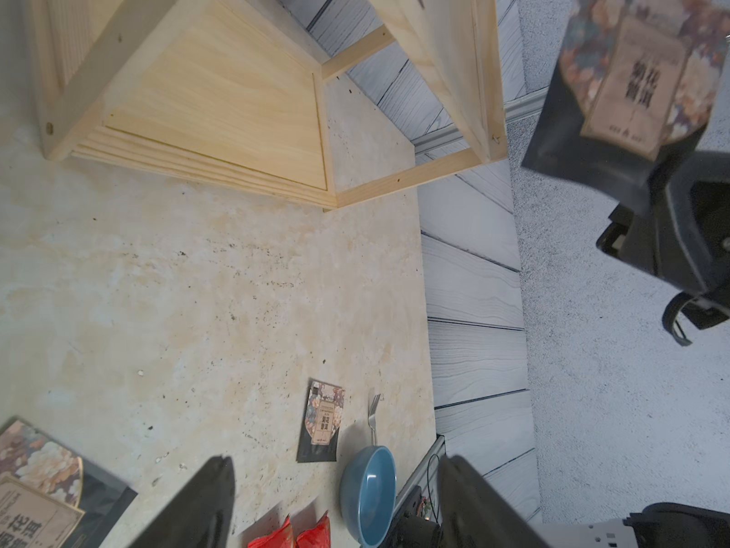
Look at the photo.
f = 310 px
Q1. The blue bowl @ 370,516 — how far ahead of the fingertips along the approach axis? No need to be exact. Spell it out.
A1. Nineteen centimetres.

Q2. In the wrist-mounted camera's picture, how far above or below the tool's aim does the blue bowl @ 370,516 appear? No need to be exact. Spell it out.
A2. Thirty-eight centimetres down.

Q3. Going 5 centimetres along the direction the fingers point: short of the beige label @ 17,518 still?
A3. No.

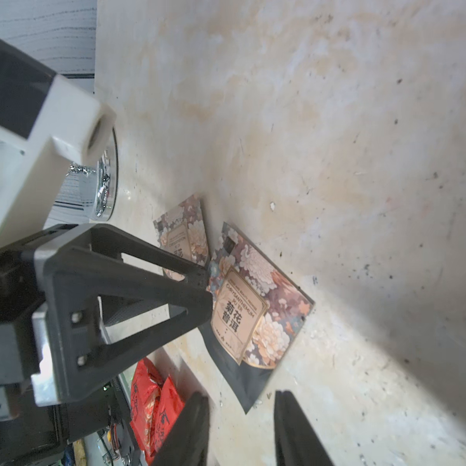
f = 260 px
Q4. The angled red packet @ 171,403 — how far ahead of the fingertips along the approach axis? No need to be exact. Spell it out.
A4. Eight centimetres.

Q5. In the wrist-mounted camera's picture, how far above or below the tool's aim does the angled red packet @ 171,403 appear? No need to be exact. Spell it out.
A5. Twelve centimetres down.

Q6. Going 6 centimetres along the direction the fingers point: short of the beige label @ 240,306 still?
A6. Yes.

